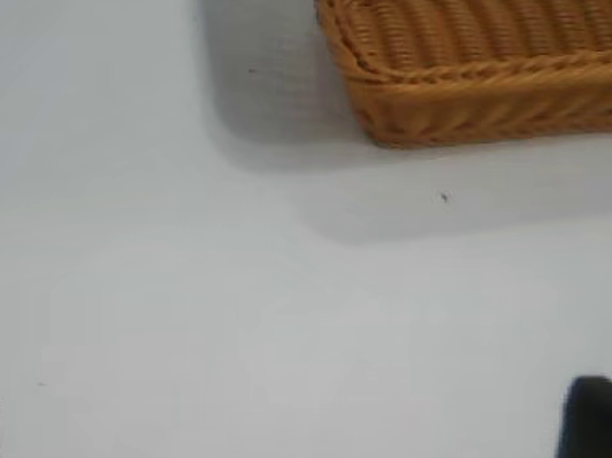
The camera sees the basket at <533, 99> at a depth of 40 centimeters.
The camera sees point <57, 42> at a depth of 48 centimeters.
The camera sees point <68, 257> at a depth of 39 centimeters.
